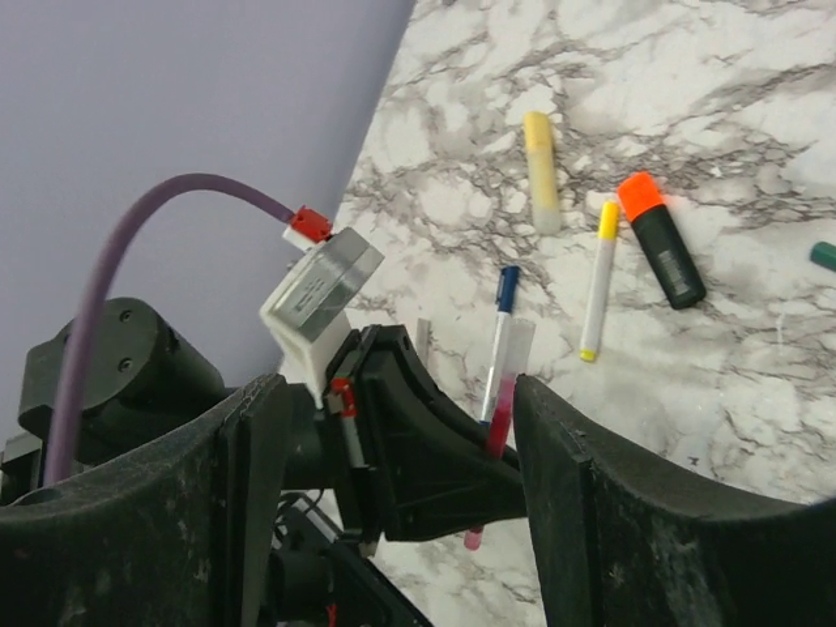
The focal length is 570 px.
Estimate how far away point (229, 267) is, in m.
0.721
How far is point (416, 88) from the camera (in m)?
0.676
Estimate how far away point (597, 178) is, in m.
0.455
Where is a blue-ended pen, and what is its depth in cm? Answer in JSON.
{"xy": [511, 273], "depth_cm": 48.7}
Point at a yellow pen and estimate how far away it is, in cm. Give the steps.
Pixel: (606, 225)
Endpoints: (587, 361), (612, 201)
Span in pixels = √((612 − 587)² + (361 − 201)²) = 162 px
Real span ≈ 12.4 cm
Distance = focal length × real span ÷ span in pixels = 570 × 12.4 ÷ 162 = 43.6 cm
